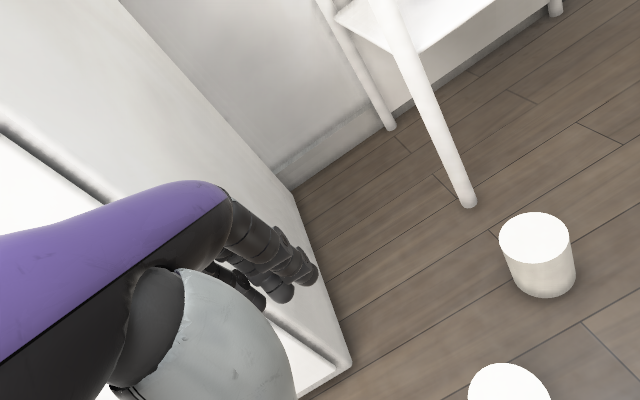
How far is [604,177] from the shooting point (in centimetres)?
71.3

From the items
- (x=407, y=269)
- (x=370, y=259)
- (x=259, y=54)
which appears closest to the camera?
(x=407, y=269)

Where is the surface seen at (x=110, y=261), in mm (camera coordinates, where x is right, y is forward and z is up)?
(-63, 108, -18)

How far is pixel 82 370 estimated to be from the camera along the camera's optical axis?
88 mm

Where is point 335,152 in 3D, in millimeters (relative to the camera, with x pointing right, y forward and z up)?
(53, 1226, 161)

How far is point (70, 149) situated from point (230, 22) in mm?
720

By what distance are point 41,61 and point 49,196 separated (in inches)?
6.65

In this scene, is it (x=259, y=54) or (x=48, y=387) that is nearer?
(x=48, y=387)

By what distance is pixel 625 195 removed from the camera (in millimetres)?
671

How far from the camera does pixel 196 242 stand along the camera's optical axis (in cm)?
15.5

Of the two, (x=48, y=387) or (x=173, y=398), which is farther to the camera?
(x=173, y=398)

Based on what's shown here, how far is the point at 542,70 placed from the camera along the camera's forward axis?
990mm

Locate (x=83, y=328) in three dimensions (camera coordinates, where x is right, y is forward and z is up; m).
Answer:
(-0.059, 0.091, -0.032)

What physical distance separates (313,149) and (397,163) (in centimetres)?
28.9

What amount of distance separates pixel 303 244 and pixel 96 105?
603mm

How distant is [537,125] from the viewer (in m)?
0.881

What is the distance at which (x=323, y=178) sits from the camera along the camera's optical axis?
3.979ft

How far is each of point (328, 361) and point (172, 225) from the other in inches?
24.44

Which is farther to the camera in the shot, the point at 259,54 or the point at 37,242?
the point at 259,54

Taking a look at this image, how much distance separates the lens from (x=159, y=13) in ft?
2.959

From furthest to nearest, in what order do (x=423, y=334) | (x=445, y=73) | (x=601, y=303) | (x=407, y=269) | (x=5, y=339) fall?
(x=445, y=73), (x=407, y=269), (x=423, y=334), (x=601, y=303), (x=5, y=339)

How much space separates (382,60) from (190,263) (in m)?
1.026

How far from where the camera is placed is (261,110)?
1108 mm
